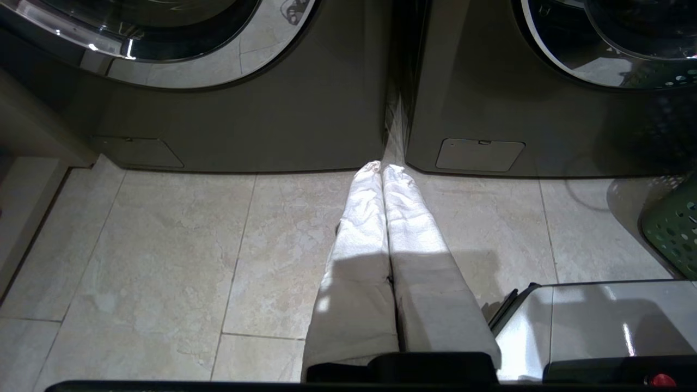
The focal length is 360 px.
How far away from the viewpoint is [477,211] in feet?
2.668

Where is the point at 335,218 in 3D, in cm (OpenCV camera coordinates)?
(-2.9, 4.5, 82.4)

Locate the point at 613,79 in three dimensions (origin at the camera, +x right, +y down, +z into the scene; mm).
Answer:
(408, -184, 539)

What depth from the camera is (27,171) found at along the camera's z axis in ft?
2.939

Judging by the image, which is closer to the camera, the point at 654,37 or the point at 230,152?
the point at 654,37

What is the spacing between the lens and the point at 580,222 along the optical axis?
784 millimetres

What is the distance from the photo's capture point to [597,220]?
78.3 centimetres

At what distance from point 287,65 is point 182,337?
57.5 cm

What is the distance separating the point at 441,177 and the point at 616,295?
0.456 meters

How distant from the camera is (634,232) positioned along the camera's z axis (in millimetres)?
765

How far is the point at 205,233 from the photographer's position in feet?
2.722

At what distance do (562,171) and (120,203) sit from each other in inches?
42.01

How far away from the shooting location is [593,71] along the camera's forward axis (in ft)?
1.727

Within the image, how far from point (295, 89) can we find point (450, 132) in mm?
312

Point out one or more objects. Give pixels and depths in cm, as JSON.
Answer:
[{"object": "basket", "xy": [672, 231], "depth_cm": 67.8}]

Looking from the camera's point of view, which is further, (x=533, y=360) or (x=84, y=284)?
(x=84, y=284)

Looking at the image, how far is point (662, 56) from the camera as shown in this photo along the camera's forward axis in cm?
50.0

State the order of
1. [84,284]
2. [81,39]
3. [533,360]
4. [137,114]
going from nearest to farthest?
[533,360], [81,39], [137,114], [84,284]
